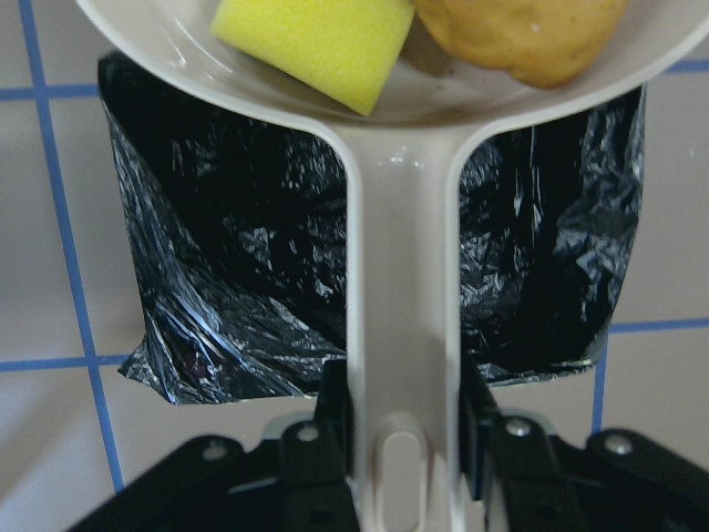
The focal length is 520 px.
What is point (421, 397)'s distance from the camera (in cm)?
14.4

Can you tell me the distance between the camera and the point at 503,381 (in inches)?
14.92

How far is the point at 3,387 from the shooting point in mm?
473

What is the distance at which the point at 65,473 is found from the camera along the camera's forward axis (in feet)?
1.64

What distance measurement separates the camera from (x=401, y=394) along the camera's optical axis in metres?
0.14

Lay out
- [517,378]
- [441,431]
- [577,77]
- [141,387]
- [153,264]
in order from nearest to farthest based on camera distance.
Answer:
[441,431] → [577,77] → [153,264] → [517,378] → [141,387]

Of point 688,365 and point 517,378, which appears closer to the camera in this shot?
point 517,378

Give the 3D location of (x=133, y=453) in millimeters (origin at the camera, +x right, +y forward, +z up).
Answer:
(-221, 497, -182)

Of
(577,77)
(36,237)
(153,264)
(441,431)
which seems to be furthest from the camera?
(36,237)

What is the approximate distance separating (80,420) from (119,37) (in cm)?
44.6

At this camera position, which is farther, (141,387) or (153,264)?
(141,387)

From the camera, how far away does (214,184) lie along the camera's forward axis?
349 millimetres

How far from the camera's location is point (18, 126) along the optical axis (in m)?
0.41

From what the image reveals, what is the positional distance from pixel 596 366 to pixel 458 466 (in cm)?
41.4

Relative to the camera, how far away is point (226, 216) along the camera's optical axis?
13.95 inches

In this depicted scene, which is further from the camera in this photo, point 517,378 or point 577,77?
point 517,378

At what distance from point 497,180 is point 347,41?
236mm

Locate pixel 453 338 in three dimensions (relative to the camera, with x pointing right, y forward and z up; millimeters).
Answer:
(24, 140, -20)

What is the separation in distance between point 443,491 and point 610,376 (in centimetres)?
42.3

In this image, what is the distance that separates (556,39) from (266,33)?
9.2cm

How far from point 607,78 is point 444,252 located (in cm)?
6.9

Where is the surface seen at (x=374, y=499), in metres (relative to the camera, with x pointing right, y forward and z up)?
(0.003, 0.144, -0.065)

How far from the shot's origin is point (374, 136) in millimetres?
145
